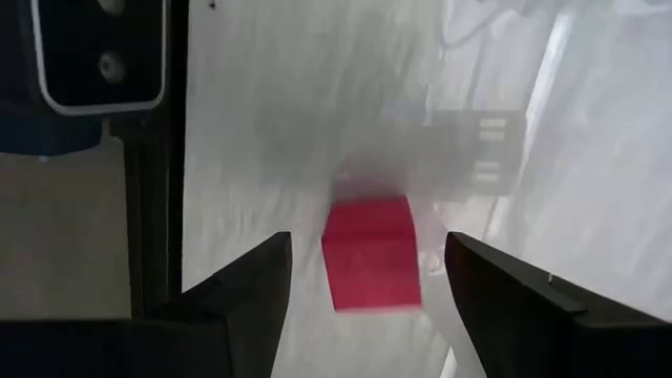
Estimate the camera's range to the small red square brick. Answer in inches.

4.3 in

